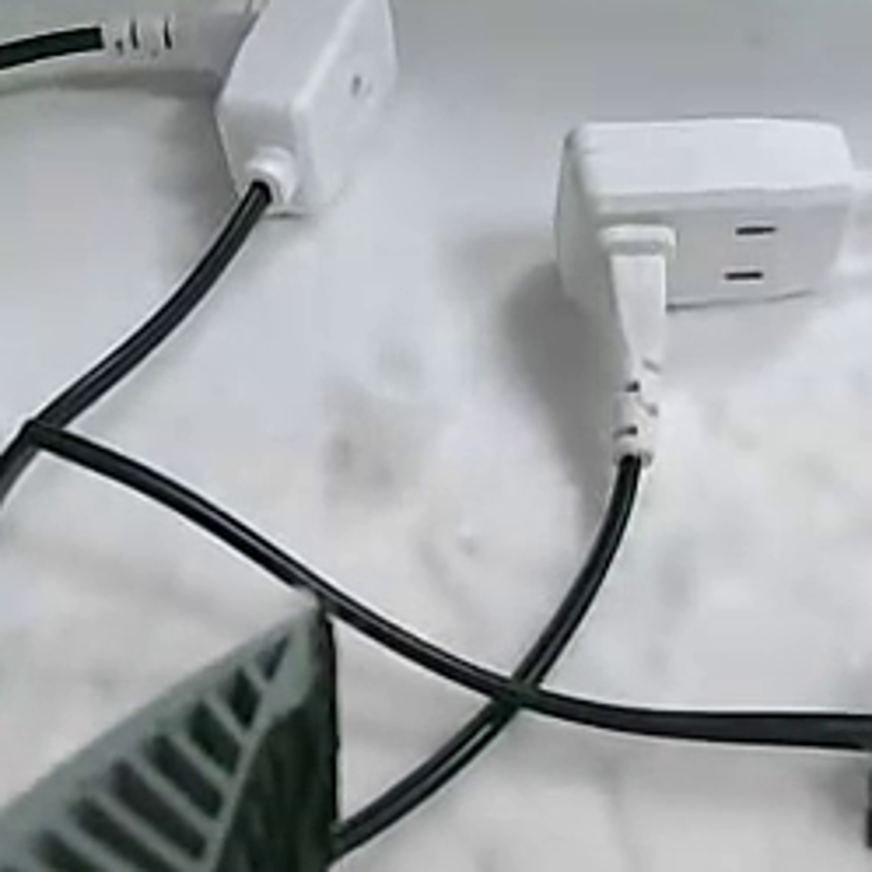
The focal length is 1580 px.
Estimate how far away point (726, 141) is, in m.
0.236
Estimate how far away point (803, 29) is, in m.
0.280
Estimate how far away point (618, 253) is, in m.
0.232
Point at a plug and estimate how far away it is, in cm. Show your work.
Pixel: (306, 96)
Edge pixels: (238, 45), (379, 116)
Span in pixels = sqrt((379 - 238)^2 + (116 - 45)^2) = 158 px
True span: about 2.7 cm
Depth = focal length * true span / span in pixels = 1580 * 2.7 / 158 = 27.0 cm
